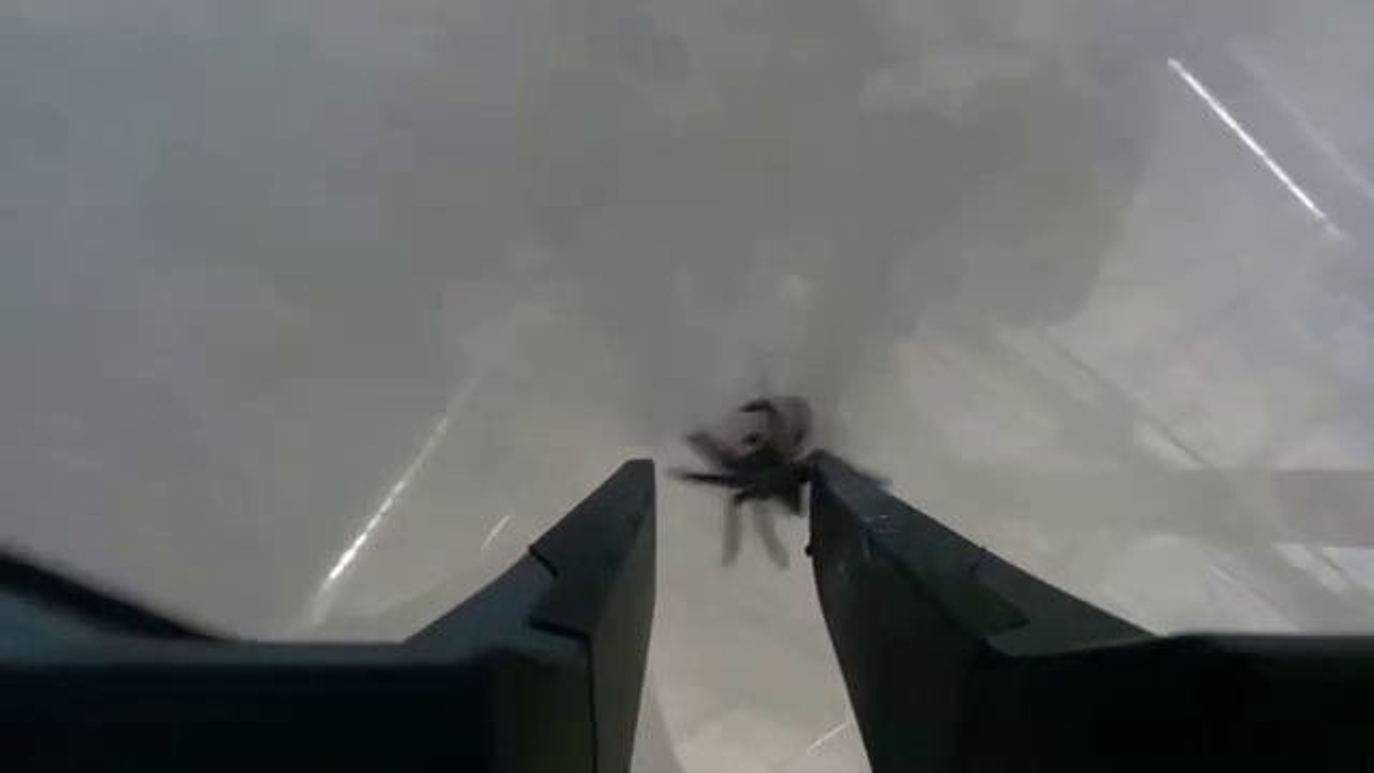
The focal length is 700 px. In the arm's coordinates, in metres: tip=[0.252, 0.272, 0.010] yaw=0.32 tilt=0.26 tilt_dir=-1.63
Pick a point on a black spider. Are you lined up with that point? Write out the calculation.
Black spider: pixel (752, 460)
Going straight down, the gripper lands at: (754, 457)
Offset right in the image ≈ 0.000 m
Offset up in the image ≈ -0.001 m
Image right, in the arm's axes = (cos(yaw), sin(yaw)) = (cos(0.32), sin(0.32)) = (0.949, 0.315)
Image up, in the arm's axes = (-sin(yaw), cos(yaw)) = (-0.315, 0.949)
Move = offset right × image right + offset up × image up = 0.000 × (0.949, 0.315) + (-0.001) × (-0.315, 0.949) = (0.000, -0.001) m
New position = tip + move = (0.252, 0.272) + (0.000, -0.001) = (0.252, 0.271) m
Length of the move = √(0.000² + (-0.001)²) = 0.001 m
Lined up (within 0.02 m)? 0.001 < 0.02, so yes
